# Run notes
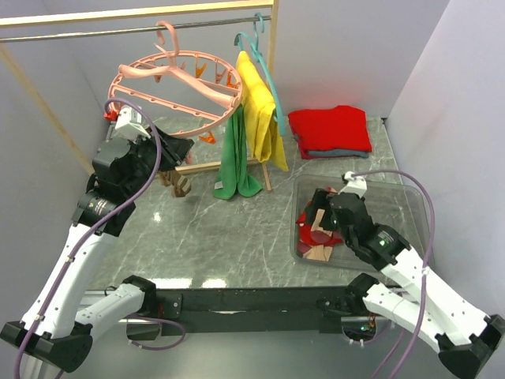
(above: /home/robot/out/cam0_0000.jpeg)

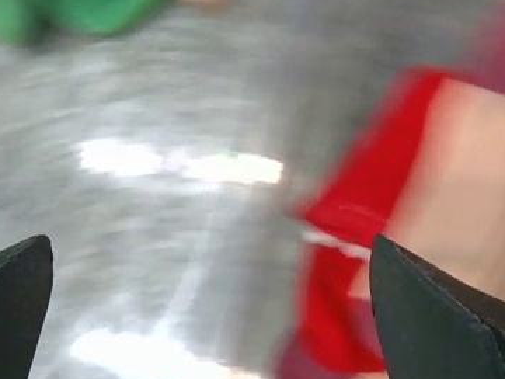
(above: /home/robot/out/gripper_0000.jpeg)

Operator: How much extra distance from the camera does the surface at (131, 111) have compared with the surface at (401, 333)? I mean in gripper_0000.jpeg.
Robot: 10.3 in
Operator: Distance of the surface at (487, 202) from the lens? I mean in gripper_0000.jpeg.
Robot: 9.3 in
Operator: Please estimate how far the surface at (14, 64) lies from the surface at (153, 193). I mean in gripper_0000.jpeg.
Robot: 6.1 in
